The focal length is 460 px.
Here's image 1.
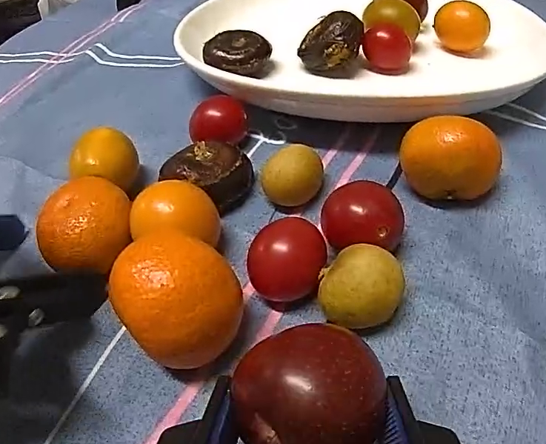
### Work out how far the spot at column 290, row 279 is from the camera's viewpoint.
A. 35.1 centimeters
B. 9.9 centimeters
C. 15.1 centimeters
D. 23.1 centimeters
C.

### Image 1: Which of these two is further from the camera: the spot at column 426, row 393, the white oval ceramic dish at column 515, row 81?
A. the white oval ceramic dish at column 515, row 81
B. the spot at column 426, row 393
A.

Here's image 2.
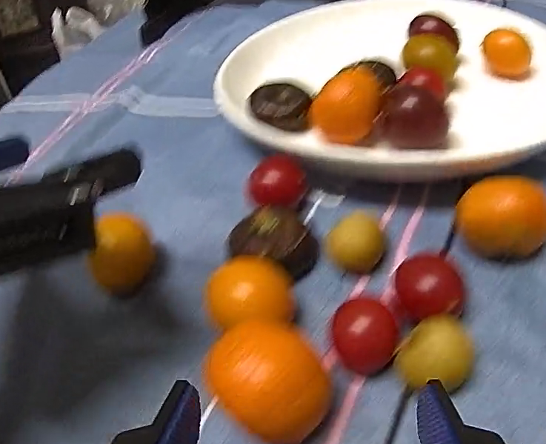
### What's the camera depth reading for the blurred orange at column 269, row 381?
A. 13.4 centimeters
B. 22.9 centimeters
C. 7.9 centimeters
A.

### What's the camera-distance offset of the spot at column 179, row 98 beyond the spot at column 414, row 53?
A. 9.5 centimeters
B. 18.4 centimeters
A.

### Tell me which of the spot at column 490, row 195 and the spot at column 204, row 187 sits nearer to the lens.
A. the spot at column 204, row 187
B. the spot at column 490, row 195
B.

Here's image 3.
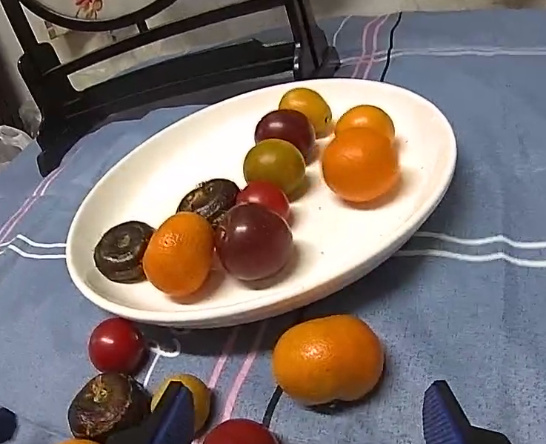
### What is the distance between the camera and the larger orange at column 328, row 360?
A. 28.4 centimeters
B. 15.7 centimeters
B.

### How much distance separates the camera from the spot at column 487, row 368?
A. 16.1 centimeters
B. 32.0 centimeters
A.

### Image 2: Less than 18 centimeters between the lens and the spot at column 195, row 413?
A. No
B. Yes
B.

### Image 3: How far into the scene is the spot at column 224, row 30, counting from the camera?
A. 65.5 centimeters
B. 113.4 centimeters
B.

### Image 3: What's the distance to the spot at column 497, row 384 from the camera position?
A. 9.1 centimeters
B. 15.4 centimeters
B.

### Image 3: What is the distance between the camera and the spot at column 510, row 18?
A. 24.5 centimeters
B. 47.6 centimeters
B.

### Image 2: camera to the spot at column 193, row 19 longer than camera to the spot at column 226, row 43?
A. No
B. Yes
B.

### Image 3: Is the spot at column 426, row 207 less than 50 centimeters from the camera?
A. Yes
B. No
A.

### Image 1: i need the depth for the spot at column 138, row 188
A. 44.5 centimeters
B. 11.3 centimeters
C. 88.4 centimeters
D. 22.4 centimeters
D.

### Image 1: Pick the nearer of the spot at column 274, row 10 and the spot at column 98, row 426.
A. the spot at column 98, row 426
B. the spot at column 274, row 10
A.

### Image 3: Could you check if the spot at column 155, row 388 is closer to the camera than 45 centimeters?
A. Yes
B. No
A.

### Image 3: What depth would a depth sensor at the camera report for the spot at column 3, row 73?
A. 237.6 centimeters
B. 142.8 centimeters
B.

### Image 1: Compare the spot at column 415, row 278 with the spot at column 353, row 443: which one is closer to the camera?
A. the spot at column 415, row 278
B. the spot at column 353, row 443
B.

